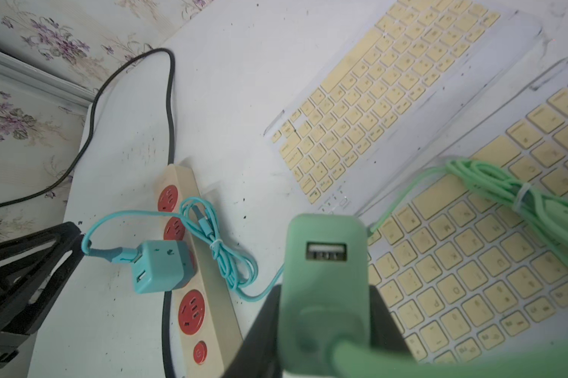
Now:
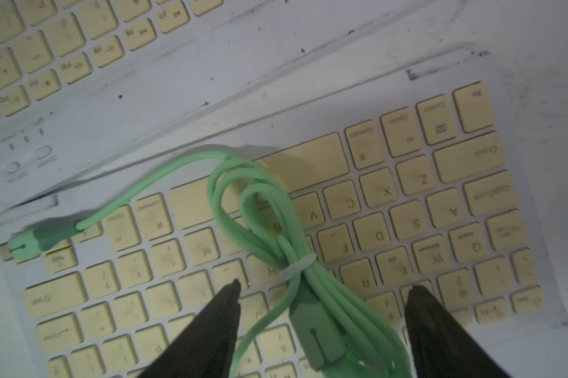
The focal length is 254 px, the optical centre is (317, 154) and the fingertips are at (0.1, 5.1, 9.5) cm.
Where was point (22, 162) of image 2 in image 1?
[334, 210]
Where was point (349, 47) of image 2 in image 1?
[486, 94]
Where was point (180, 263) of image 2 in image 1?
[432, 240]
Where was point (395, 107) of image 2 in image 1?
[533, 107]
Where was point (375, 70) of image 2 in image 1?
[508, 97]
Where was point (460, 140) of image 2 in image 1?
out of view
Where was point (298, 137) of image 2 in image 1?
[477, 146]
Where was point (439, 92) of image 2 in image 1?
[558, 88]
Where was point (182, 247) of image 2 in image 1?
[430, 230]
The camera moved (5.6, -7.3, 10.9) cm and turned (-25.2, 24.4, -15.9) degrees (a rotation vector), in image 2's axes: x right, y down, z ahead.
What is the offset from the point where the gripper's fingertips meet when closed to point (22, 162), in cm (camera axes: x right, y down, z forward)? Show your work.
Same point in image 1: (334, 210)
Lens distortion: small
Without the rotation = (334, 210) rotated by (25.2, -24.4, 15.9) degrees = (220, 82)
Parallax in x = 220 - 22 = 198 px
Pixels from centre = 220 - 317 = -97 px
Depth = (focal length * move right - pixels from centre * move ahead) / parallax = (254 * 5.6 - (-97) * 10.9) / 198 = (1422.4 - (-1057.3)) / 198 = 2479.7 / 198 = 12.5 cm
Right of the camera = (x - centre x) * depth / focal length = (22 - 317) * 12.5 / 254 = -14.5 cm
Down from the camera = (y - centre y) * depth / focal length = (162 - 154) * 12.5 / 254 = 0.4 cm
Offset = (right, down, depth) - fingertips = (-14.5, 0.4, 12.5) - (0.1, 5.1, 9.5) = (-14.6, -4.7, 3.0) cm
Between the fingers? no
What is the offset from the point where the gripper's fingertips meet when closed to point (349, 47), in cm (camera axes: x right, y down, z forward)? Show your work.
Same point in image 1: (486, 94)
Lens distortion: small, but non-square pixels can throw off triangulation
Depth by eye: about 11.6 cm
Right of the camera: about 1.5 cm
Down from the camera: about -4.6 cm
Offset = (right, down, depth) - fingertips = (1.5, -4.6, 11.6) - (0.1, 5.1, 9.5) = (1.4, -9.7, 2.1) cm
Between the fingers? no
